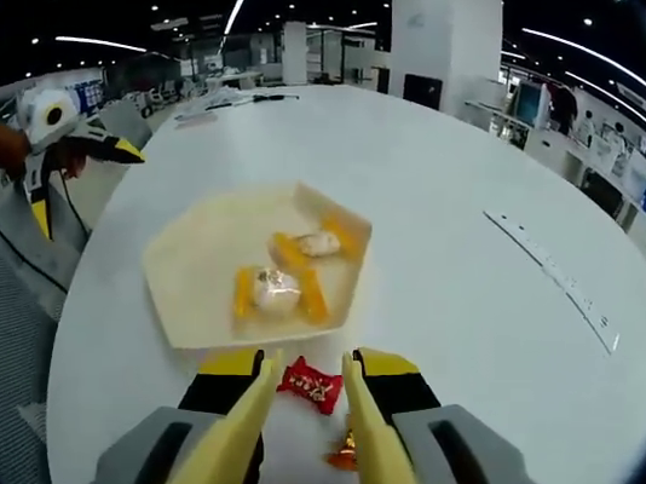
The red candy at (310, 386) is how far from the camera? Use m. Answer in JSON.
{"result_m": 0.142}

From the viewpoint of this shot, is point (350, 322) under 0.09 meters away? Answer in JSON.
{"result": false}

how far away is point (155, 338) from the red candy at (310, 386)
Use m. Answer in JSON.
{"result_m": 0.136}

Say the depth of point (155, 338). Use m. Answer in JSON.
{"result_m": 0.171}

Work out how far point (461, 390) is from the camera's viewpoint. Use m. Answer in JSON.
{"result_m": 0.147}

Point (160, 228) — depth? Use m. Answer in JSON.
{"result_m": 0.287}

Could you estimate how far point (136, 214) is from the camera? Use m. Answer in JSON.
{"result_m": 0.310}

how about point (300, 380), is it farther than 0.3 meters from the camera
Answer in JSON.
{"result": false}

